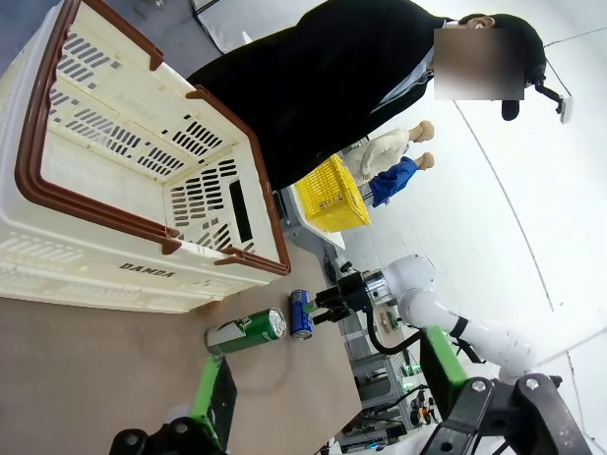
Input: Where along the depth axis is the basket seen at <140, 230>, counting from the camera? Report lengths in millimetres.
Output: ~253 mm
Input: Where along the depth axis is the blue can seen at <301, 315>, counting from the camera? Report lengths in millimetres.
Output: ~896 mm
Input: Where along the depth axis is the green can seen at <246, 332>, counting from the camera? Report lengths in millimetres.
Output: ~547 mm
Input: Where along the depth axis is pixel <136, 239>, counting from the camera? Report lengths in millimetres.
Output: ~261 mm
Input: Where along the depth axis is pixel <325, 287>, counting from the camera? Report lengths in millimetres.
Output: ~1287 mm
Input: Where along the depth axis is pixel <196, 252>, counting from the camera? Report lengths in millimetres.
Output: ~326 mm
